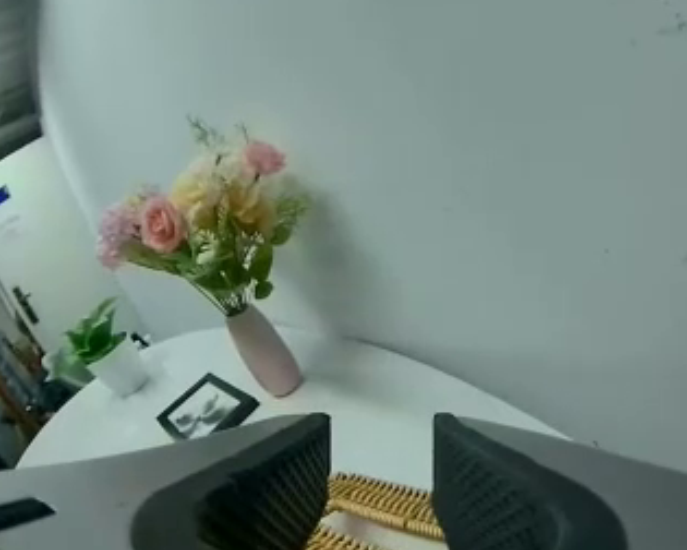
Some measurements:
Using depth, how far is the spot at (369, 254) from the spot at (559, 452)? -> From the spot at (369, 254) to the spot at (559, 452) it is 299 millimetres.
Using depth, how far is the spot at (400, 293) from the spot at (164, 348)? -> From the spot at (400, 293) to the spot at (164, 348) it is 653 millimetres.
Using depth, how far is the spot at (408, 105) from the spot at (169, 391)? -> From the spot at (408, 105) to the spot at (169, 391) it is 608 millimetres.
